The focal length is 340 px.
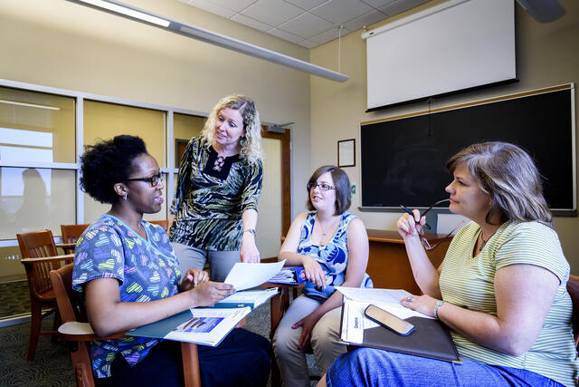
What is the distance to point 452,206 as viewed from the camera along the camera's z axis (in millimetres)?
1121

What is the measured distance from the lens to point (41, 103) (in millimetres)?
3145

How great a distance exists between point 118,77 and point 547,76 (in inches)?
172

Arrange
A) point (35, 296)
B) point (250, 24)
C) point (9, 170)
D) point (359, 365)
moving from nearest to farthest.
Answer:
point (359, 365)
point (35, 296)
point (9, 170)
point (250, 24)

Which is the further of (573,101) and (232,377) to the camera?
(573,101)

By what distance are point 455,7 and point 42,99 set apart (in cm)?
430

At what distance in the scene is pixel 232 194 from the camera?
1.65m

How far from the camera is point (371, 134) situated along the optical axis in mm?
4637

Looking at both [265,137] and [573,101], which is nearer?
[573,101]

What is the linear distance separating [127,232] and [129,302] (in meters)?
0.22

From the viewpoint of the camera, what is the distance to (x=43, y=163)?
311 centimetres

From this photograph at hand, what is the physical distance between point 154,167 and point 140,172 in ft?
0.19

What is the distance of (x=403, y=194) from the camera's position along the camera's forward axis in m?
4.29

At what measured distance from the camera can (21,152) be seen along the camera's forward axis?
9.98 ft

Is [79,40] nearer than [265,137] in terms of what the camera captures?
Yes

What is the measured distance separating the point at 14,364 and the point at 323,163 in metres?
4.21

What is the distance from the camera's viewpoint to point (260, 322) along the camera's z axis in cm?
292

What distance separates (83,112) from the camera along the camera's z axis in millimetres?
3371

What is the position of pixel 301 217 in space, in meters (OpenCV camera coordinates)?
(0.07, 0.14, 1.91)

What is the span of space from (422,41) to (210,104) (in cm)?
271

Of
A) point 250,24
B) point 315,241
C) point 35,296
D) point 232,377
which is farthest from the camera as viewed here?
point 250,24

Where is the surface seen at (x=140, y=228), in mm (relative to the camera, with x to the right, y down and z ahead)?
(-533, 126, 1217)

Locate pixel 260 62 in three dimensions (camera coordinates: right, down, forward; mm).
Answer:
(-426, -1900, 4922)
